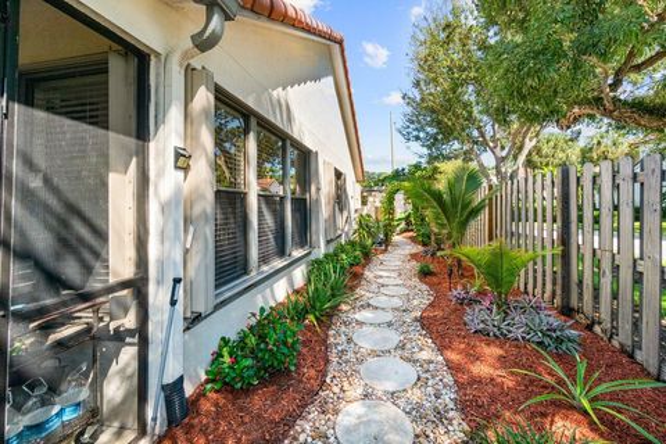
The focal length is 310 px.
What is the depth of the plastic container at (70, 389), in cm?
186.1
